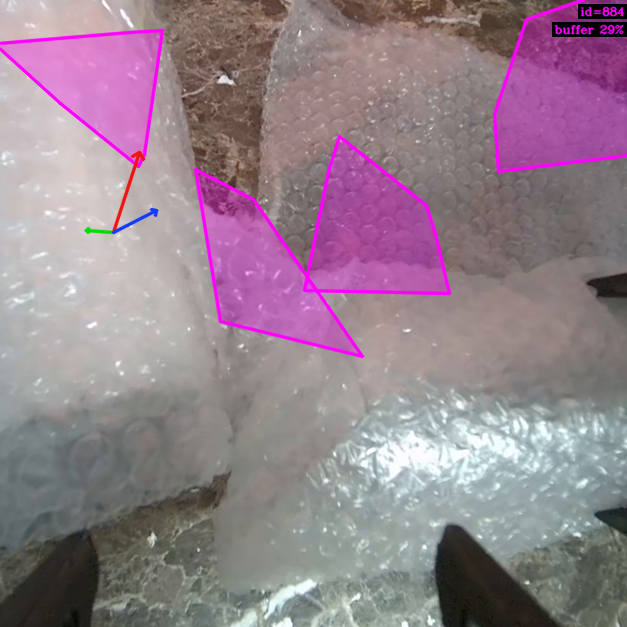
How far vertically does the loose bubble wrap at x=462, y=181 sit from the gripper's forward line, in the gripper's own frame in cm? up by 4 cm
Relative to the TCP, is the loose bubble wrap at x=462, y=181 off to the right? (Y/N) Y
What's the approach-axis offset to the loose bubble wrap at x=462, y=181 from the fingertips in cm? 17 cm
